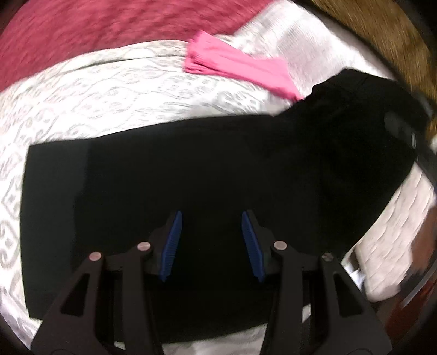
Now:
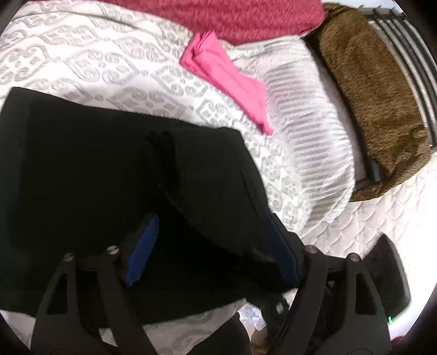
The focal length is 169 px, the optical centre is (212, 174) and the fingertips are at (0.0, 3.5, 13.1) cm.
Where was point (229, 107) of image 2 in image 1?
[251, 91]
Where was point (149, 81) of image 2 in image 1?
[154, 96]
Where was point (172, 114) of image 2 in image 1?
[186, 116]
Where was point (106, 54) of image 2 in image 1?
[105, 91]
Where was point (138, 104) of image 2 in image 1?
[148, 120]
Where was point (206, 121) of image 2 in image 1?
[228, 111]
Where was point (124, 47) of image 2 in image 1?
[120, 79]
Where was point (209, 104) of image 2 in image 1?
[226, 95]
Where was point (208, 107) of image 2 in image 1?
[226, 98]
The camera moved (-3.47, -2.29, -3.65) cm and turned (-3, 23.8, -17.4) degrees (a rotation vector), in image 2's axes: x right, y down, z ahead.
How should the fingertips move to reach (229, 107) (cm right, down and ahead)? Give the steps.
Same point in image 1: (251, 91)
Lens distortion: too large to triangulate
Estimated depth ≈ 33.3 cm
Right of the camera ≈ 3.6 cm
Down from the camera ≈ -14.0 cm
From the fingertips = (right, down, depth) - fingertips = (3.6, -14.0, 33.3) - (0.0, 3.5, 13.1) = (3.6, -17.5, 20.2) cm
Would the fingertips close on that exact spot? no
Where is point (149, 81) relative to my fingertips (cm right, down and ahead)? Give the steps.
Same point in image 1: (154, 96)
Lens distortion: too large to triangulate
Estimated depth ≈ 20.3 cm
Right of the camera ≈ -9.0 cm
Down from the camera ≈ -13.4 cm
From the fingertips = (right, down, depth) - fingertips = (-9.0, -13.4, 20.3) - (0.0, 3.5, 13.1) = (-9.0, -16.9, 7.2) cm
Would the fingertips close on that exact spot? no
